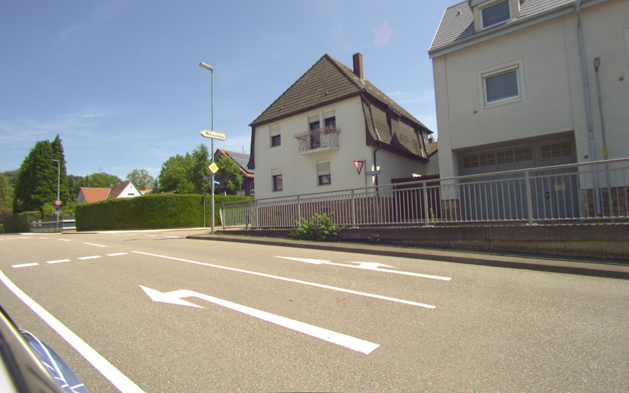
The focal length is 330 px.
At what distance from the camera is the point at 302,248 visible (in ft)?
35.4

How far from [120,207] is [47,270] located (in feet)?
72.8

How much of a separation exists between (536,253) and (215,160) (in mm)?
37986

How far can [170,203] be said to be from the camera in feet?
92.8

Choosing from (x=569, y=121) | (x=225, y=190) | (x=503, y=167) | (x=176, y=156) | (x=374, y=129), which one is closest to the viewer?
(x=569, y=121)

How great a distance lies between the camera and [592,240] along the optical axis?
6826 mm

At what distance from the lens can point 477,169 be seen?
15161 mm

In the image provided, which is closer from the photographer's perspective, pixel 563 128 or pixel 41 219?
pixel 563 128

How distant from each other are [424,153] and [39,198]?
54.6m

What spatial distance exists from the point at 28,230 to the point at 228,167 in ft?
110

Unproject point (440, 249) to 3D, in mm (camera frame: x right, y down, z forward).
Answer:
(3575, 1423, 8915)

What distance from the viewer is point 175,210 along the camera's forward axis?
1118 inches

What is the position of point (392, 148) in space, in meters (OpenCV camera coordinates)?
(4.54, -2.51, 17.95)

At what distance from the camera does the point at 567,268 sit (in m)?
6.27

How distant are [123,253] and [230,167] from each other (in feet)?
77.1

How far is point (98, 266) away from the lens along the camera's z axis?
8.74 metres

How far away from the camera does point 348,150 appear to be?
17.6 m

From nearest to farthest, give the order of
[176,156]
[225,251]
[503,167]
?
[225,251], [503,167], [176,156]

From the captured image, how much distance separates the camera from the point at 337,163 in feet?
59.2

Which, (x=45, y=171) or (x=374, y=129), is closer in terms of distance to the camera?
(x=374, y=129)

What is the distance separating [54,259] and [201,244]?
4.75 m

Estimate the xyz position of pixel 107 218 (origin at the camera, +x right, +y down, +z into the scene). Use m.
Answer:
(-17.78, 2.00, 28.82)

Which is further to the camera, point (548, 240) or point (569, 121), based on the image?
point (569, 121)
